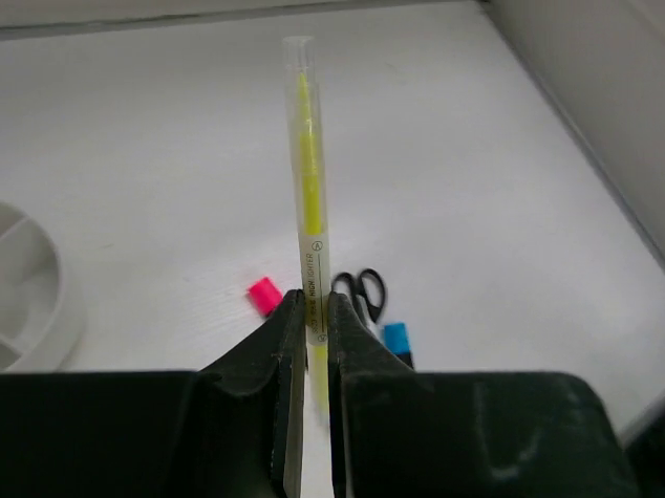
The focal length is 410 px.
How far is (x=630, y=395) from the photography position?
509 mm

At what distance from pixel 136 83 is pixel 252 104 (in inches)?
5.28

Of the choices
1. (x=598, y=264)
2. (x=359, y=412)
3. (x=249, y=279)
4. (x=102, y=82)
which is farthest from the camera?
(x=598, y=264)

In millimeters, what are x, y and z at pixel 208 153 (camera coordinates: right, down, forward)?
(-143, -109, 473)

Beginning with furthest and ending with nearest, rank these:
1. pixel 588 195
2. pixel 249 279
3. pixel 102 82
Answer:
pixel 588 195 → pixel 102 82 → pixel 249 279

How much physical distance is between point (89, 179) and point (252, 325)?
0.739 ft

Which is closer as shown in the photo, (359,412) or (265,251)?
(359,412)

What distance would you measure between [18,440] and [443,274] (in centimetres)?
49.6

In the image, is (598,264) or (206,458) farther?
(598,264)

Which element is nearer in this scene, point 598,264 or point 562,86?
point 598,264

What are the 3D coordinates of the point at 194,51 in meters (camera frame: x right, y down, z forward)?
(-0.176, -0.251, 0.525)

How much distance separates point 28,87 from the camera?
442mm

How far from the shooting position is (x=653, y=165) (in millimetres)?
656

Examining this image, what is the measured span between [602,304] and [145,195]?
0.597 meters

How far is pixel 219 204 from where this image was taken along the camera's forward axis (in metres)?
0.453

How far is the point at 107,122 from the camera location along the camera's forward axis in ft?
1.486

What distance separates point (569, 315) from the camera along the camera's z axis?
531 millimetres

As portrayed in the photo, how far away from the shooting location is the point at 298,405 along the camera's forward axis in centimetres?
9.3

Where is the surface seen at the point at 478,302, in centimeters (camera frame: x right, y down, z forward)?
(17.9, 6.6, 49.9)

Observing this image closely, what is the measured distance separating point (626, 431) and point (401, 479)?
2.018 ft

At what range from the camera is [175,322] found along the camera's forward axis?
392 millimetres

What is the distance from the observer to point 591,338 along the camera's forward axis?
1.728 ft

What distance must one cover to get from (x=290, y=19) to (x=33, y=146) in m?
0.378
